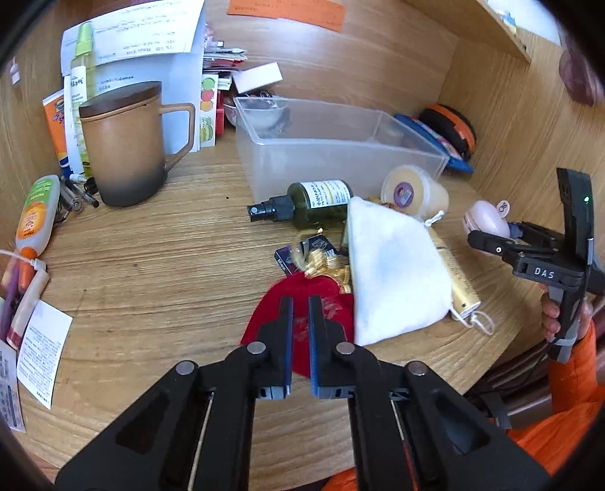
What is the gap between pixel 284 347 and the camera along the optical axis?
8.0cm

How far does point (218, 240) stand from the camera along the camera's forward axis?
0.185 meters

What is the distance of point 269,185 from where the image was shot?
207mm

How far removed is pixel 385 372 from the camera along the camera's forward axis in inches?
2.63

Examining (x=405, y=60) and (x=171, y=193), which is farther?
(x=405, y=60)

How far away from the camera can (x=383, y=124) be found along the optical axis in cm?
34.6

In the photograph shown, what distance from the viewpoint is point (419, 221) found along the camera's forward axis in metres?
0.167

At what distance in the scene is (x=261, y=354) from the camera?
7.2 cm

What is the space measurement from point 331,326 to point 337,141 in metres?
0.164

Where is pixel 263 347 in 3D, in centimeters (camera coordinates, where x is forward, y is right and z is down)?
(7.5, -1.4, 3.6)

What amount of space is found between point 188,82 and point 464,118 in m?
0.524

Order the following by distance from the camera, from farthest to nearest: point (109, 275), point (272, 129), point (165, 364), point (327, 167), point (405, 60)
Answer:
point (405, 60) > point (272, 129) > point (327, 167) > point (109, 275) > point (165, 364)

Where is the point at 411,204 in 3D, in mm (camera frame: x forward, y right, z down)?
(218, 113, -42)

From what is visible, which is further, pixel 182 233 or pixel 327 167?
pixel 327 167

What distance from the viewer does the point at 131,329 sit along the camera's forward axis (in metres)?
0.118

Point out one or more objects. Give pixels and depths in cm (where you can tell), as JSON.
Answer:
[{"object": "red pouch", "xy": [303, 295]}, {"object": "green spray bottle", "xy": [306, 204], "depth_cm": 18.7}, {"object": "brown lidded mug", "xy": [125, 147], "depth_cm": 14.4}, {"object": "white drawstring bag", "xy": [390, 272], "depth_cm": 14.5}]

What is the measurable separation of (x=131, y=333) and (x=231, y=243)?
10.8cm
